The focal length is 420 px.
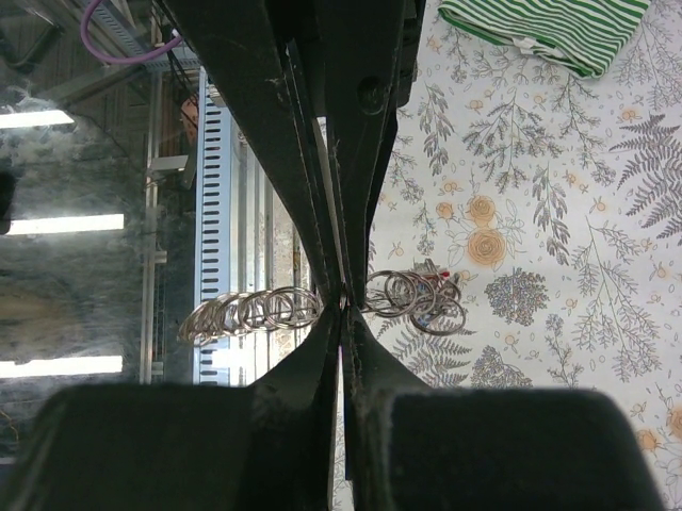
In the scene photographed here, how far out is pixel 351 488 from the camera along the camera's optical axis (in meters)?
0.068

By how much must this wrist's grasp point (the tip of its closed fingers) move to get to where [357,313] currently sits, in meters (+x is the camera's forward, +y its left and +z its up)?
(-0.016, -0.005, 0.002)

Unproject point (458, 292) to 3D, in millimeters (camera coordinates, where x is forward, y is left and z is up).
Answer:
(429, -117, -33)

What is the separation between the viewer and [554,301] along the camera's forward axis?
42.2 cm

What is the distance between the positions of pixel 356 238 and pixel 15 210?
533mm

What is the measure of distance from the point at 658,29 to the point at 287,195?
54.3cm

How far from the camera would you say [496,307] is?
427 millimetres

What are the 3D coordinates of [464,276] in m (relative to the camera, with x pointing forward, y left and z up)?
(0.434, -0.124, -0.017)

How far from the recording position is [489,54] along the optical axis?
0.466 meters

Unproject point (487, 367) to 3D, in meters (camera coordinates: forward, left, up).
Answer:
(0.419, -0.144, -0.108)

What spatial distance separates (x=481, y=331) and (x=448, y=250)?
3.52 inches

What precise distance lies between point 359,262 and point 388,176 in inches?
13.07

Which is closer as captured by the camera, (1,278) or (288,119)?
(288,119)

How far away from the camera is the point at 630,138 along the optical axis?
1.441 ft

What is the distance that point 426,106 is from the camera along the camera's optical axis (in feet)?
1.521

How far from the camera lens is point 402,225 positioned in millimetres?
447

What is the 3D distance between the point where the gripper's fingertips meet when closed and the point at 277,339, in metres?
0.307

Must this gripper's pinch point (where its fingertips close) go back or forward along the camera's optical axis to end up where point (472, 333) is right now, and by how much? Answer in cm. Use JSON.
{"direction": "forward", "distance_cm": 27.6}

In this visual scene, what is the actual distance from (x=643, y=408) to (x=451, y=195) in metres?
0.281

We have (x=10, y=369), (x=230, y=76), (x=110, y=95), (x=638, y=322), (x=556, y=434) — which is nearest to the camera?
(x=556, y=434)

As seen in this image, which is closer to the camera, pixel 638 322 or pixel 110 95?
pixel 638 322

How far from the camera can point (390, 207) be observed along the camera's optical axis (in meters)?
0.451

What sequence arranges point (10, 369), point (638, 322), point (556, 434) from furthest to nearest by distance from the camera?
point (10, 369) → point (638, 322) → point (556, 434)

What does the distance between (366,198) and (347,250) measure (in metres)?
0.019

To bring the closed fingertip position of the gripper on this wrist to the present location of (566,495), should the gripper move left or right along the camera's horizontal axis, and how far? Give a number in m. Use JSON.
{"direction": "right", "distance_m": 0.016}

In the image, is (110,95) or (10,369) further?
(110,95)

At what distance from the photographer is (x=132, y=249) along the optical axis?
469 millimetres
